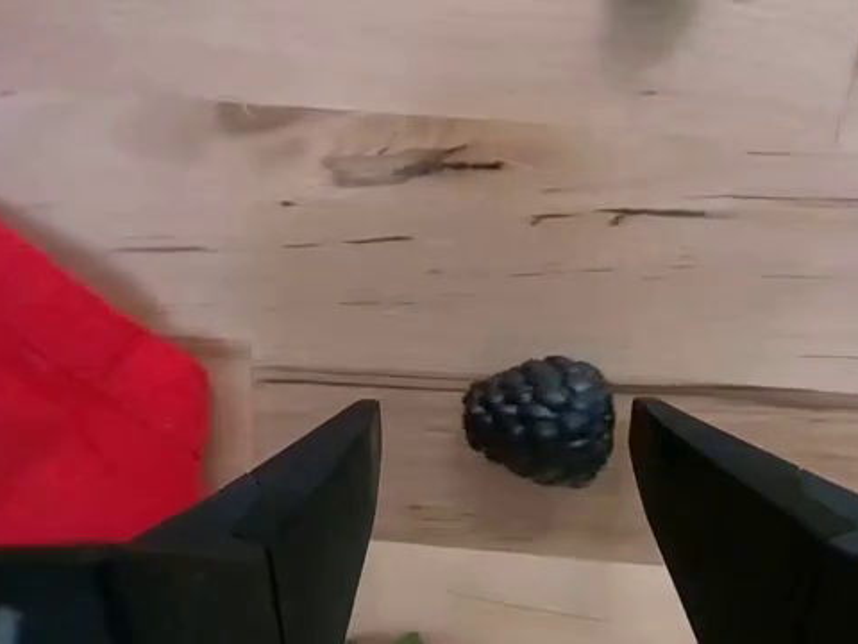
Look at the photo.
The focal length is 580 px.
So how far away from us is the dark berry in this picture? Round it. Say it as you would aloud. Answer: Eleven centimetres
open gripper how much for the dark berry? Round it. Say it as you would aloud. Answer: Three centimetres
